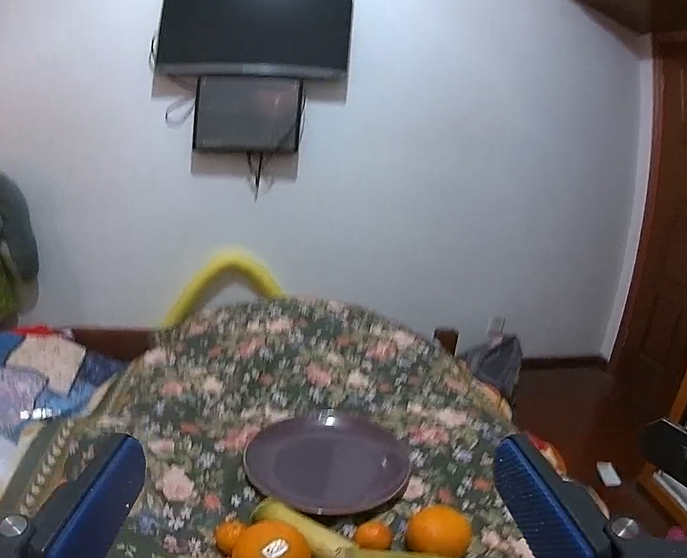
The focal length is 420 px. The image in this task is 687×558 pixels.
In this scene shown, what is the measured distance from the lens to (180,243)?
160.3 centimetres

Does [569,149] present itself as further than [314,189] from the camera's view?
Yes

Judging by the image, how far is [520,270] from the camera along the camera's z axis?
195.7cm

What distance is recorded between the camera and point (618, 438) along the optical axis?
1.51 metres

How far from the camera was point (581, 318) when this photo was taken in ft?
7.01

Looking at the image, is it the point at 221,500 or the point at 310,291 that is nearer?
the point at 221,500

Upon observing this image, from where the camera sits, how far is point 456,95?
166.3 cm

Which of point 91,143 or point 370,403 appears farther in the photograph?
point 91,143

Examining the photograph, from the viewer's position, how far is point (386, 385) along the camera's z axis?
2.323ft

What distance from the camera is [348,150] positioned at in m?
1.64

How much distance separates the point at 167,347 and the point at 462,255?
141.4 centimetres

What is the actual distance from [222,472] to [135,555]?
0.16 m

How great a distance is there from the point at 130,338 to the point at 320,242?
0.90 metres

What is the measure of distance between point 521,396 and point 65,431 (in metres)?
1.91

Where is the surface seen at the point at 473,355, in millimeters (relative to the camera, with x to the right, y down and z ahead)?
(548, 313, 1690)

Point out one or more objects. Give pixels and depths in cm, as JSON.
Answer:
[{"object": "small tangerine", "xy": [372, 535], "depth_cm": 33.4}, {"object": "empty purple plate", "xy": [328, 465], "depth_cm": 47.0}, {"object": "wall TV", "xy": [255, 28], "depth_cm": 137.2}]

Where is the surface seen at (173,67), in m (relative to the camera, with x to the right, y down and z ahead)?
(-0.620, -0.809, 1.348)

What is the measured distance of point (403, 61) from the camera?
158.3 centimetres
